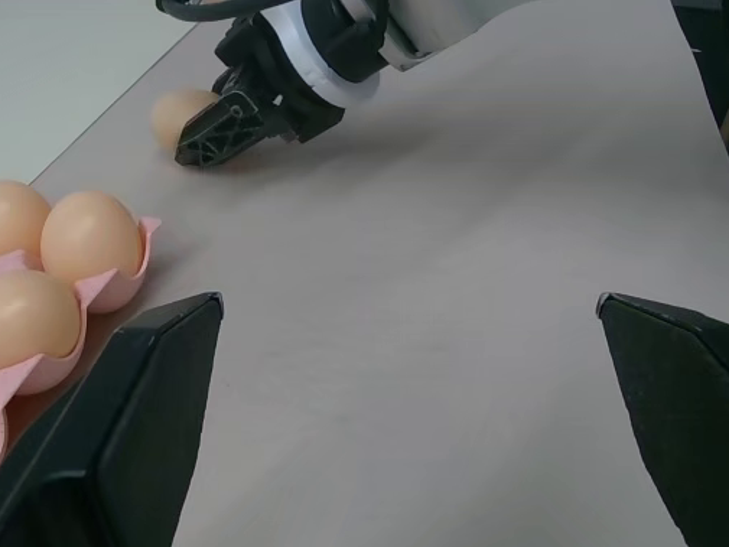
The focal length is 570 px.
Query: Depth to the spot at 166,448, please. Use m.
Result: The depth is 0.074 meters.
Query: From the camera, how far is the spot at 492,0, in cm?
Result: Around 24.0 centimeters.
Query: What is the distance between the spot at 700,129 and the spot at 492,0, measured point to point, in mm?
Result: 158 millimeters or so.
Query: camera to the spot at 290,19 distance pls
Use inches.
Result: I'd estimate 9.8 inches.
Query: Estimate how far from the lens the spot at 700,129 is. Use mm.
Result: It's 317 millimeters away.
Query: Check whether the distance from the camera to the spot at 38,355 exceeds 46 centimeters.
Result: No.
